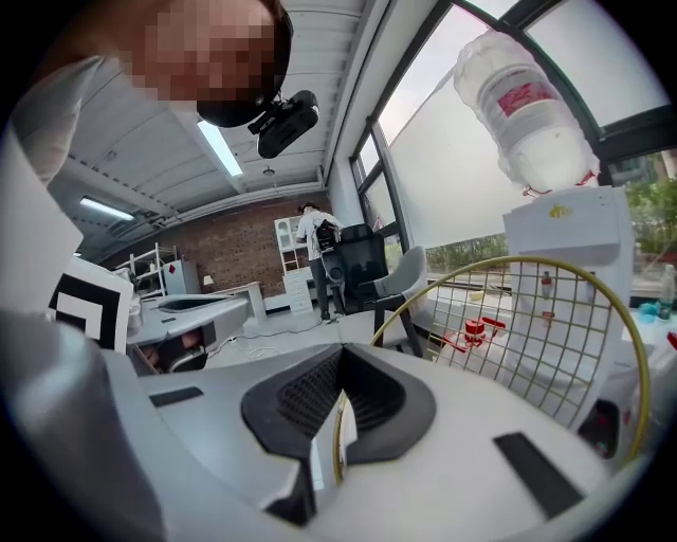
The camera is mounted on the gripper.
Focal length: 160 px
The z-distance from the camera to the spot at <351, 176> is two hundred seventy centimetres.
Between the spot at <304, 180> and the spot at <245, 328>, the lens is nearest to the spot at <245, 328>.
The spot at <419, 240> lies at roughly one hundred sixty-seven centimetres from the camera.
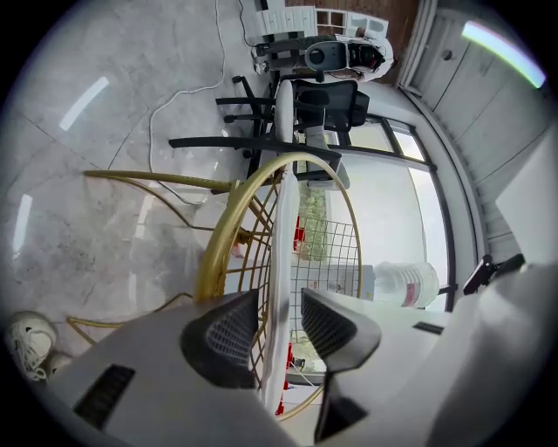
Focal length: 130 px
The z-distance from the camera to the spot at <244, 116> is seventy-five centimetres.
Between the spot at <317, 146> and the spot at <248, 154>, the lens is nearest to the spot at <317, 146>.
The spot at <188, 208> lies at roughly fifty-six centimetres from the camera.
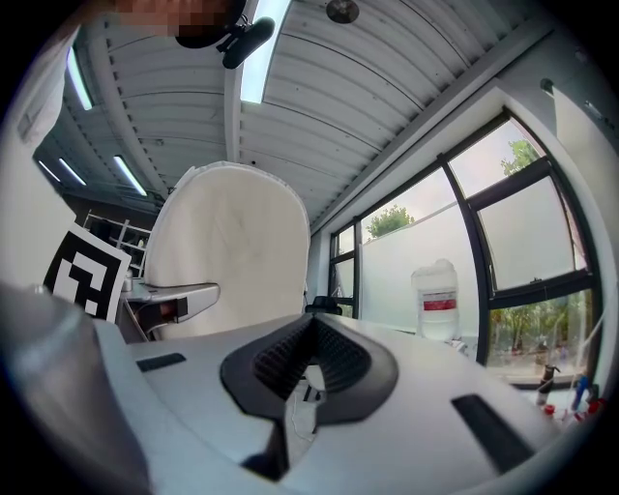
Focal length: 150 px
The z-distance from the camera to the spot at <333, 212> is two hundred eighty-four centimetres.
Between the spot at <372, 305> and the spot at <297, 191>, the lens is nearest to the spot at <372, 305>.
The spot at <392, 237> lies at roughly one hundred eighty-seven centimetres from the camera.
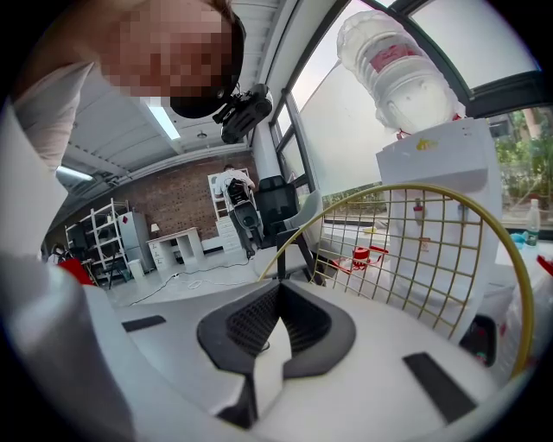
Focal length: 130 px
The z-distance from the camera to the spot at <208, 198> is three hundred eighteen centimetres.
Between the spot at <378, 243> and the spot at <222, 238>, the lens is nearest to the spot at <378, 243>.
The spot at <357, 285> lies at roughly thirty-six centimetres from the camera.
